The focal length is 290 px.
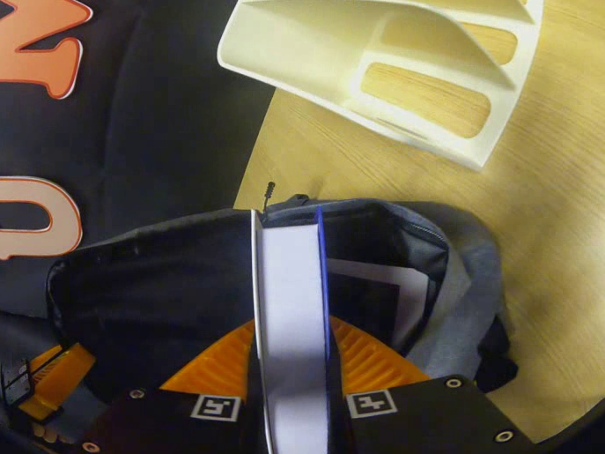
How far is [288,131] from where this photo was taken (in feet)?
1.68

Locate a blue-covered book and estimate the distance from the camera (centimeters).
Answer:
(290,276), 13.5 centimeters

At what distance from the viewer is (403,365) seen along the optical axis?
0.317 feet

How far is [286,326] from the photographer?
0.13 m

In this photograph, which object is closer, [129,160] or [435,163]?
[435,163]

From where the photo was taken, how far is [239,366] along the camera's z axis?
10.2cm

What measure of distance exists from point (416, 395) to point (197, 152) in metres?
0.60

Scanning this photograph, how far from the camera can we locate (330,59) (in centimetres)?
29.7

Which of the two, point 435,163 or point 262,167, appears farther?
point 262,167

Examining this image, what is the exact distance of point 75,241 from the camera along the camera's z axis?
52.1 centimetres

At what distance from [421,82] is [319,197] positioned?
0.25 meters

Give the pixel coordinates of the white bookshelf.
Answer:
[396, 12]

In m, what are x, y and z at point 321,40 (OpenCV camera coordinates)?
(0.029, -0.256, 0.273)

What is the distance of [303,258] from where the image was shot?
13.7 cm

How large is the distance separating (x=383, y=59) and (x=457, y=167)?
183mm

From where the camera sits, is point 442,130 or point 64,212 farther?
point 64,212

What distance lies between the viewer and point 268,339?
4.91 inches

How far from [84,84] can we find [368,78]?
1.537ft

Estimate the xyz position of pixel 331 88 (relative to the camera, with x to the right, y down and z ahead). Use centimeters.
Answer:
(4.1, -20.0, 32.3)

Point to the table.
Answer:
[597,214]
